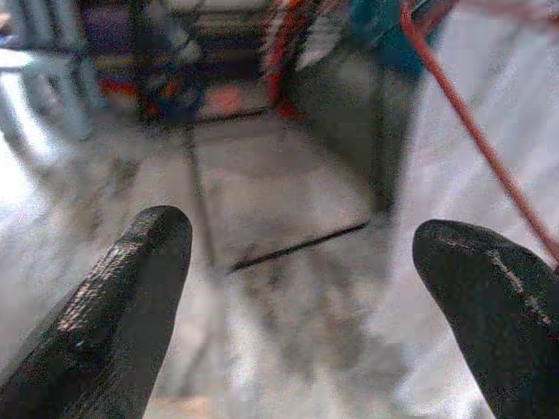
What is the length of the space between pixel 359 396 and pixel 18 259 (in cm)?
91.9

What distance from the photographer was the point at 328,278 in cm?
102.6

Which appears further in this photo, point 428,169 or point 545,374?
point 428,169

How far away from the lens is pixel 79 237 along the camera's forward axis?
1.060 m

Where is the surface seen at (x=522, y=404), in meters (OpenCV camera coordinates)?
(0.042, 0.033, 0.063)

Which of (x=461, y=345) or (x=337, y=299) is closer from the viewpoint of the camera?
(x=461, y=345)

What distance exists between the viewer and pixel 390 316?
66.2 centimetres

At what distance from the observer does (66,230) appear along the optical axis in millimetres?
1074

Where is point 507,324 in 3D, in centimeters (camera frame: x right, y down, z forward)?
(4.1, 2.1, 6.6)

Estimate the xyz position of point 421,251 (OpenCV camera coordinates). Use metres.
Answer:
(0.039, 0.012, 0.101)

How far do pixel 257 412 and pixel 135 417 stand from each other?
0.791m

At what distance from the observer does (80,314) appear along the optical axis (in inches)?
2.32

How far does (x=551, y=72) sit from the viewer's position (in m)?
0.405

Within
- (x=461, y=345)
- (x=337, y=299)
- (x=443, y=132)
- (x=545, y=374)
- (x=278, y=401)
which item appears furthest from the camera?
(x=337, y=299)

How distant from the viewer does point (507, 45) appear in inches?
18.00

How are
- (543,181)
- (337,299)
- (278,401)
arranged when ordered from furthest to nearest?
(337,299) > (278,401) > (543,181)

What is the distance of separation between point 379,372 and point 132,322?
89.7cm

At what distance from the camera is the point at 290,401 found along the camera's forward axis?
786 mm

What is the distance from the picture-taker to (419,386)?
2.036 feet

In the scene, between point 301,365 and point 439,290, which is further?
point 301,365

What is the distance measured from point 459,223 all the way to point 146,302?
2.95 inches

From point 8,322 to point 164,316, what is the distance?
100.3cm

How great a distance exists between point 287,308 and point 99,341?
0.918 meters
